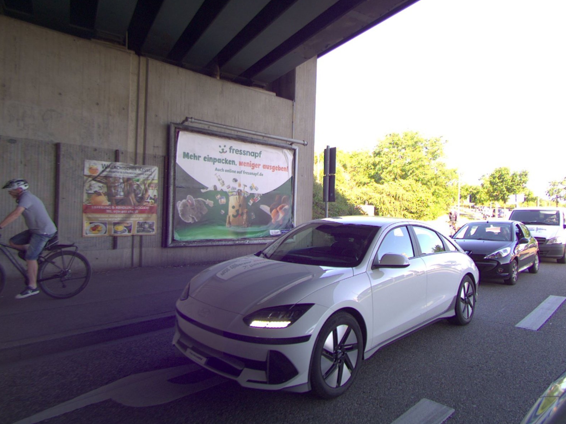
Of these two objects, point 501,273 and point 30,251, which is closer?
point 30,251

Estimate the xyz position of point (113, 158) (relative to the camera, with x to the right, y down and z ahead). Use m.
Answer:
(-3.51, -1.08, 7.30)

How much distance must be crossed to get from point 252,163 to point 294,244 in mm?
5571

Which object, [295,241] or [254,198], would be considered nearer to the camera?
[295,241]

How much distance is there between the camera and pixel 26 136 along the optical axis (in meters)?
6.35

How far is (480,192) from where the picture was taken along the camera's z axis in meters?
60.4

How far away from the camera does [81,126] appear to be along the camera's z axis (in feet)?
22.7

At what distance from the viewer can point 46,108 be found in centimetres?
655

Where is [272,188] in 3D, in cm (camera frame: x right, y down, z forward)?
(-30, -64, 988)

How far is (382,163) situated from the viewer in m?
59.7

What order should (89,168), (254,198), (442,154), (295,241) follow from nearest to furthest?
(295,241) < (89,168) < (254,198) < (442,154)

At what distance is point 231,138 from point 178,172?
167cm

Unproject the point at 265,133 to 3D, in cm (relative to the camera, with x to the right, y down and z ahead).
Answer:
(-45, -193, 897)

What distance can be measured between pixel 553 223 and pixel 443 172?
138 feet

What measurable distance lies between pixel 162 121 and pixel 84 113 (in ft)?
5.16

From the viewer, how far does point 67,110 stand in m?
6.77

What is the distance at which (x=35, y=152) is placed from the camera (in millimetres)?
6455

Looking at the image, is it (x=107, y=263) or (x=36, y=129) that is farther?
(x=107, y=263)

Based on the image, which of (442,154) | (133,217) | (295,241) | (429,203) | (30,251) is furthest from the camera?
(442,154)

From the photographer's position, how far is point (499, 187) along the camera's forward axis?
49426 mm

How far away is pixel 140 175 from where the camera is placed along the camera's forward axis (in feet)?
25.2

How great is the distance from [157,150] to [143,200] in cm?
113

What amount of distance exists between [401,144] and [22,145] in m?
57.9
